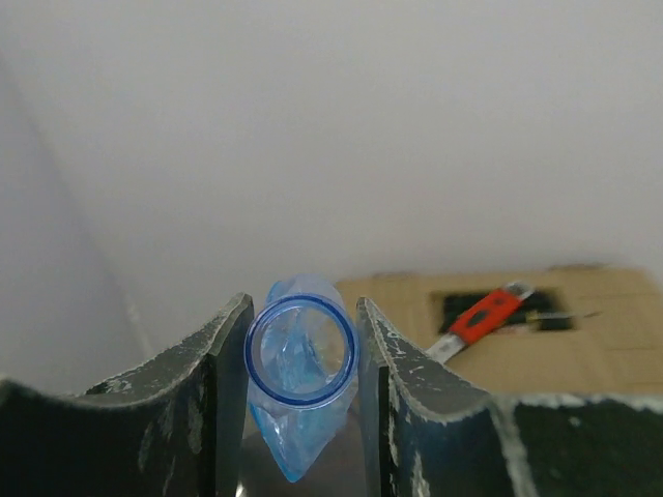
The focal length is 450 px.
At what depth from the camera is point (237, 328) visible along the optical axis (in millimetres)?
116

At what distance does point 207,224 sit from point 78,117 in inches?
7.97

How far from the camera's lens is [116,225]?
2.075 ft

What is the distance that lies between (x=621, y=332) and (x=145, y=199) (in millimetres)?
617

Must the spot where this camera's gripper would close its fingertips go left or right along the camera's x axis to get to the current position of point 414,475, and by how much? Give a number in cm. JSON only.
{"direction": "right", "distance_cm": 1.9}

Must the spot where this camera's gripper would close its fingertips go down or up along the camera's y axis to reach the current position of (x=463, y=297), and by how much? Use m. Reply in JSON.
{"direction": "down", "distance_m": 0.046}

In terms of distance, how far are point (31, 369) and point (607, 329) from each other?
26.43 inches

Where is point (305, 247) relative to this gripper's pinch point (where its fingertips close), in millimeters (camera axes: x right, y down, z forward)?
(-30, -19, 488)

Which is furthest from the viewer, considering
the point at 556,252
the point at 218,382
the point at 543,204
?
the point at 556,252

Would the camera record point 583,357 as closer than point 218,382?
No

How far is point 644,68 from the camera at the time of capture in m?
0.47

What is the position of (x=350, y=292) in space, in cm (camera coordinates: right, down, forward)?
(2.6, 6.1, 61.7)

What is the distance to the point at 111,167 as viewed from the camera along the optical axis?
573 millimetres

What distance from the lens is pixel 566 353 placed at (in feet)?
1.65

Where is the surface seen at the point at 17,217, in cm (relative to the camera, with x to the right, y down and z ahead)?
(-35.4, -3.4, 49.5)

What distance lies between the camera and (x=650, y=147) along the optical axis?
51.9 centimetres

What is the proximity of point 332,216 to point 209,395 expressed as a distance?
52.4cm

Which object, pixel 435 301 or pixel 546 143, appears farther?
pixel 435 301

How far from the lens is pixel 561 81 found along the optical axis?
0.48 meters

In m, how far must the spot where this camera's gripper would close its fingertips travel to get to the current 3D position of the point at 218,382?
0.06

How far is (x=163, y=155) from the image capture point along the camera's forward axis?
0.56 metres

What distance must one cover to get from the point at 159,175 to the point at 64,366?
0.898 ft

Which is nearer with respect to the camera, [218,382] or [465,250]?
[218,382]

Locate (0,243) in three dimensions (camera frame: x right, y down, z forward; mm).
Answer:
(-354, -5, 469)

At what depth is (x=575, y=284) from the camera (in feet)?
1.93

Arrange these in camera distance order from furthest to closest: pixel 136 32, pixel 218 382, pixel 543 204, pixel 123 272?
pixel 123 272
pixel 543 204
pixel 136 32
pixel 218 382

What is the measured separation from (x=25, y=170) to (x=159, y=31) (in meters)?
0.23
